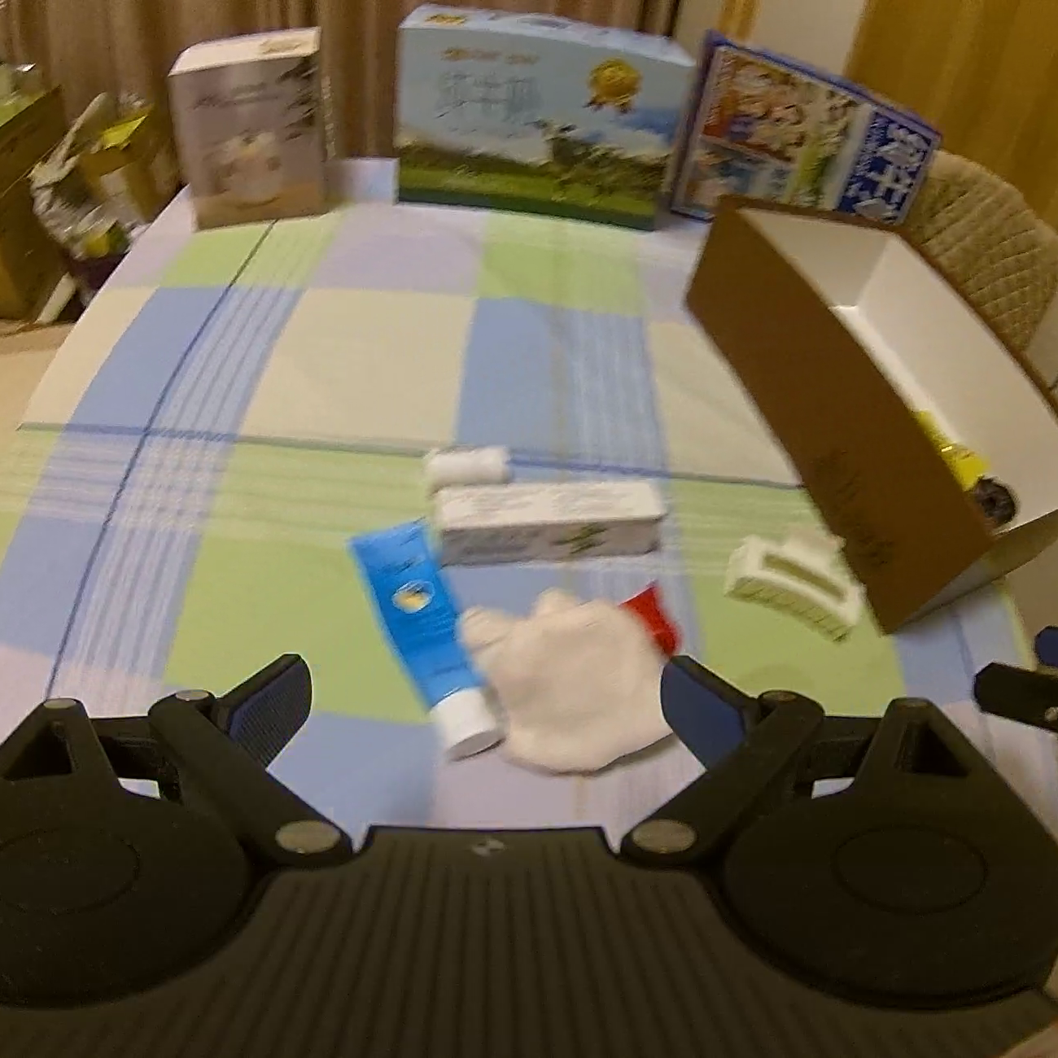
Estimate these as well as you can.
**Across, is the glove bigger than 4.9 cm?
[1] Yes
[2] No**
1

